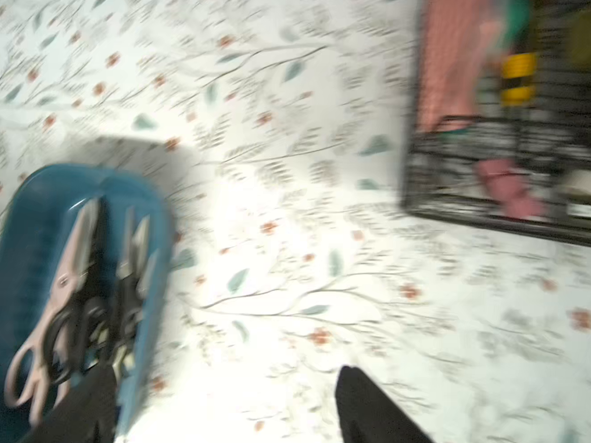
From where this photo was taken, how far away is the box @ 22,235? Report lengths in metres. Approximately 0.250 m.
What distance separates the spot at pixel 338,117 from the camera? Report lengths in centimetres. Approximately 33.9 cm.
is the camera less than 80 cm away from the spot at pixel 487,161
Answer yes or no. Yes.
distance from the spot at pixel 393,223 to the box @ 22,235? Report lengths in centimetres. Approximately 36.9 cm.
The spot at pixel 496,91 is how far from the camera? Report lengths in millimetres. Approximately 338 mm.
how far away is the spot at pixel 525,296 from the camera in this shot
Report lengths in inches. Approximately 12.4 in.
